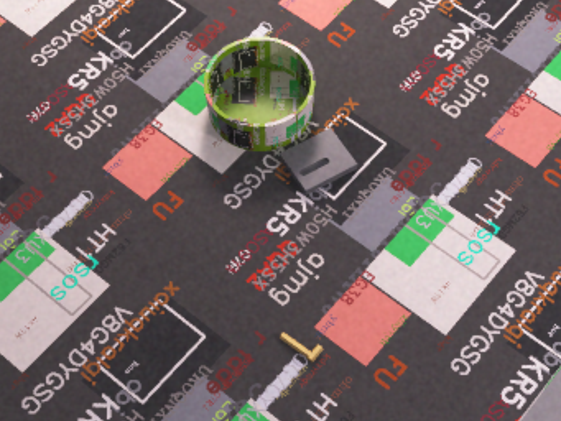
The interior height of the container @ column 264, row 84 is 43 mm.
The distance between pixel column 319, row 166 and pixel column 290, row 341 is 191 mm.
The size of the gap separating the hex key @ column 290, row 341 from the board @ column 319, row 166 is 149 mm.
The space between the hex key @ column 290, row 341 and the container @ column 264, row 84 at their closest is 201 mm.
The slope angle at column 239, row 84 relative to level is 1 degree.
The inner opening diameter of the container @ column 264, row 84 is 103 mm.
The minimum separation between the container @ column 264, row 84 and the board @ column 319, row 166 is 9 mm.
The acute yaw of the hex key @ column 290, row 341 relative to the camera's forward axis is 50 degrees.
